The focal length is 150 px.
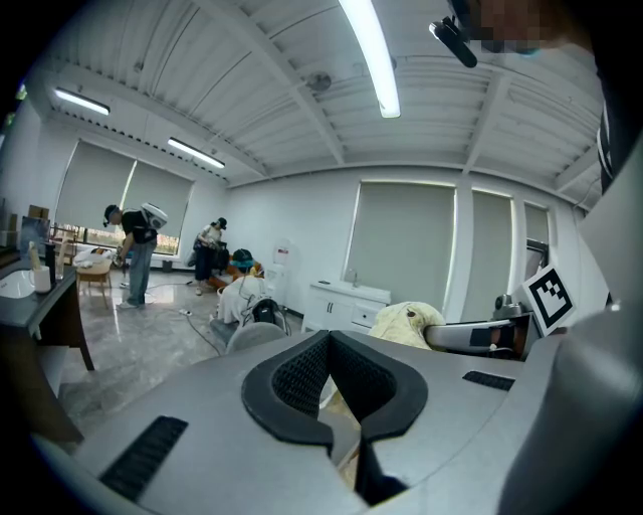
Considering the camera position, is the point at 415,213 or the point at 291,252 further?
the point at 291,252

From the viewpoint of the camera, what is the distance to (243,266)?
1299mm

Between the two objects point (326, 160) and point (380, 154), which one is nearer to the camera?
point (380, 154)

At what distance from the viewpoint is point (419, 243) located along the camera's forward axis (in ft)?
6.809

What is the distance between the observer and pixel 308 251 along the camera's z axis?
2753 millimetres

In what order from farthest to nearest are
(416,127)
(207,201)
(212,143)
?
1. (207,201)
2. (212,143)
3. (416,127)

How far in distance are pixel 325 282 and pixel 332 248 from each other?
63.4cm

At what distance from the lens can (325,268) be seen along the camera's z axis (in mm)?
2597

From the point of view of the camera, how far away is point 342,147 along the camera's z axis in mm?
2159

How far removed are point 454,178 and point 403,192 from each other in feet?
3.049

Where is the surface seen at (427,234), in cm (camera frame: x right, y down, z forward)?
(156.3, -34.3, 203.4)

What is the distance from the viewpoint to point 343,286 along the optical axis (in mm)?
2143

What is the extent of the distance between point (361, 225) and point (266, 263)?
2070mm

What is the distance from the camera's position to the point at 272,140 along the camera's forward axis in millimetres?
2200

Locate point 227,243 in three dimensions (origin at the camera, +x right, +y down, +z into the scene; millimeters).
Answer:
(-2719, -380, 3834)

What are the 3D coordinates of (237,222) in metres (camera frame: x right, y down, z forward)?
(-2.354, -0.941, 3.739)

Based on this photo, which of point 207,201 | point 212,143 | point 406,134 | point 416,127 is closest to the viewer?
point 416,127

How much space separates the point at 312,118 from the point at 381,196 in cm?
157.1

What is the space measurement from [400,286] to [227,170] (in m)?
4.864

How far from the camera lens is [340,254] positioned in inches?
99.11

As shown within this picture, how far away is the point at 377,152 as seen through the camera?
6.956 ft

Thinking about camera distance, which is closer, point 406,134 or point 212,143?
point 406,134

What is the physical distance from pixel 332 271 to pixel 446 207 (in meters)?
2.131
